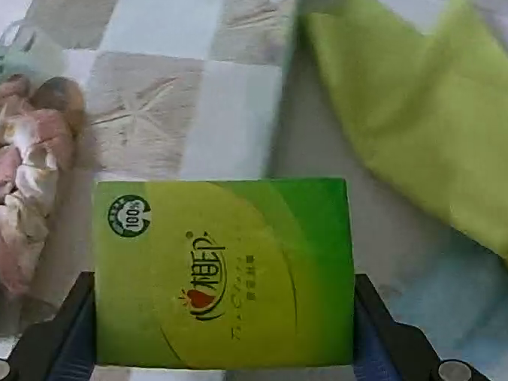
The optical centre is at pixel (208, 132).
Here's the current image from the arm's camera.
1. Assuming the axes x right, y down, z forward, what is the location of the green tissue pack in cm relative to the camera?
(0.1, 2.7, 10.5)
